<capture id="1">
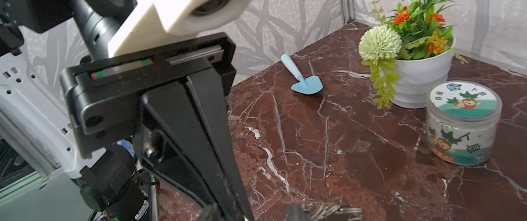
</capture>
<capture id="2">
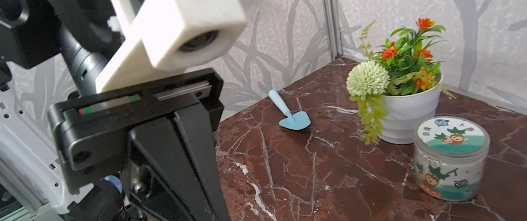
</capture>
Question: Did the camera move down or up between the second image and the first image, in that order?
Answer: down

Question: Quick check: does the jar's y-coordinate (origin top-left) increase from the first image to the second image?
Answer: yes

